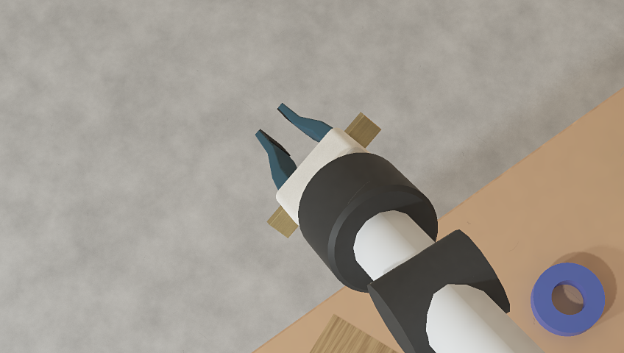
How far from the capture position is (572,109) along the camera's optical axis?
2195mm

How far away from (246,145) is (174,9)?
0.269m

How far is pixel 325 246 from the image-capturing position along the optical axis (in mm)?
799

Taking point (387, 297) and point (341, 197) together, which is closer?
point (387, 297)

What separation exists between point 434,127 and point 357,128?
132.4cm

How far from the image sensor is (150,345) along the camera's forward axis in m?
2.101

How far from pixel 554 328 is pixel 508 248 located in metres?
0.089

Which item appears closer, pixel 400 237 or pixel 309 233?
pixel 400 237

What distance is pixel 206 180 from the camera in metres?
2.174

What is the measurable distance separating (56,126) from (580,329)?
121.0 centimetres

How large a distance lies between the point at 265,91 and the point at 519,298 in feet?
3.407

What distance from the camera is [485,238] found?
4.134ft

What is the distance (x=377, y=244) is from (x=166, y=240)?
1.399 metres

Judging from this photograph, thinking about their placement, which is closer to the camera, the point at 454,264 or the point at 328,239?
the point at 454,264

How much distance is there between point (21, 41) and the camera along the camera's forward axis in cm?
224.9

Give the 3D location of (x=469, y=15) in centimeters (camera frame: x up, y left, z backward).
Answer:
(26.8, -26.2, -224.6)

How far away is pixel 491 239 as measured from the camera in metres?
1.260

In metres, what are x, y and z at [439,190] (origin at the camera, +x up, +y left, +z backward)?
(-0.022, -0.204, -2.161)

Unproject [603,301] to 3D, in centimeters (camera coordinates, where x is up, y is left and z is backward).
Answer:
(-11.3, -26.4, -122.2)

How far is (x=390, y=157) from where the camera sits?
217.8 centimetres

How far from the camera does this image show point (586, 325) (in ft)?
3.989
